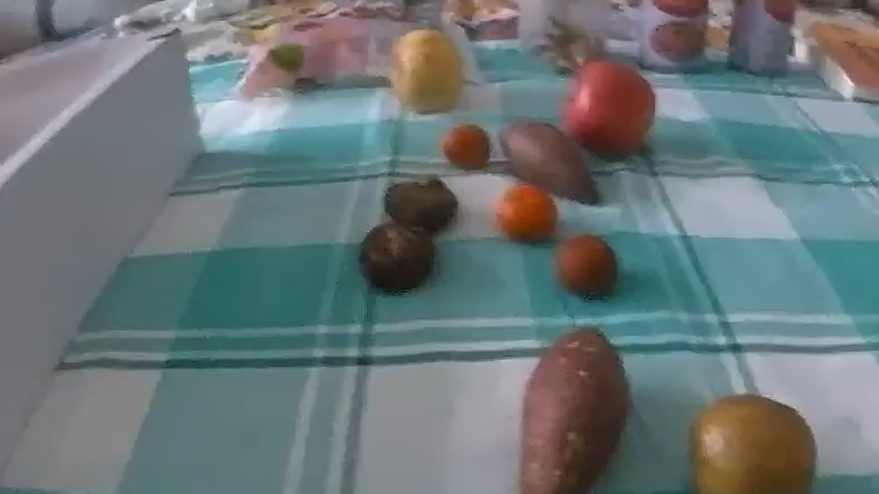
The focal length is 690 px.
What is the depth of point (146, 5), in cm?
119.6
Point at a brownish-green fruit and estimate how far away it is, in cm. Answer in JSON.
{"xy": [751, 446], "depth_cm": 21.4}
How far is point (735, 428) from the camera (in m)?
0.219
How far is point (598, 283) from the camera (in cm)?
33.0
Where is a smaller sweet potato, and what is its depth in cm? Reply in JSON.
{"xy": [547, 158], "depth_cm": 40.4}
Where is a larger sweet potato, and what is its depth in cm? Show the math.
Position in the image: (578, 395)
Edges: (522, 428), (621, 434)
Apparent span = sqrt((621 - 522)^2 + (434 - 428)^2) = 99 px
Actual span ≈ 3.6 cm
Depth = focal length * actual span / apparent span = 690 * 3.6 / 99 = 25.1 cm
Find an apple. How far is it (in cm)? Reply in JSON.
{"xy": [608, 108], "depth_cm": 41.9}
